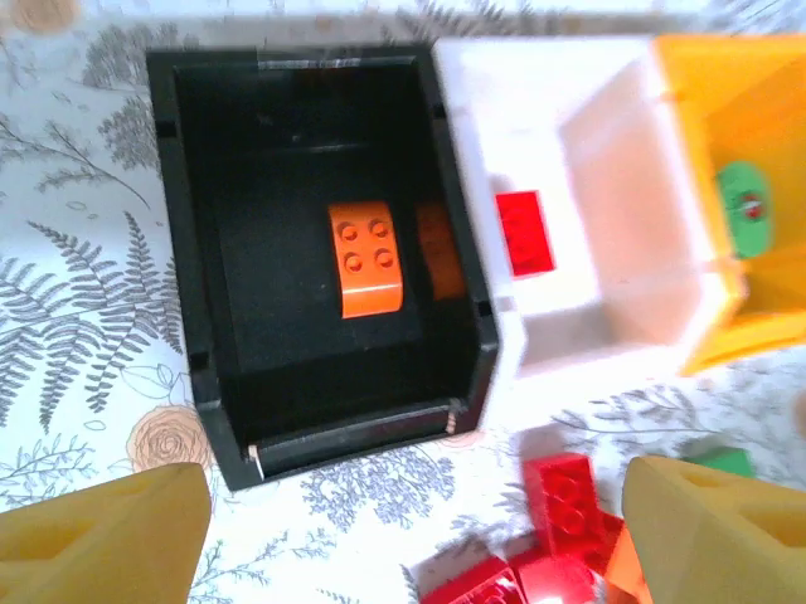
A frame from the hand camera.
Sweeping the gripper from the image's left edge toward its right edge, which object does it meet first, the orange lego at column 368, row 261 or the red lego at column 519, row 208?
=> the orange lego
In the camera image, which one lacks the other on its left side: the orange lego at column 368, row 261 or the red lego at column 519, row 208?
=> the orange lego
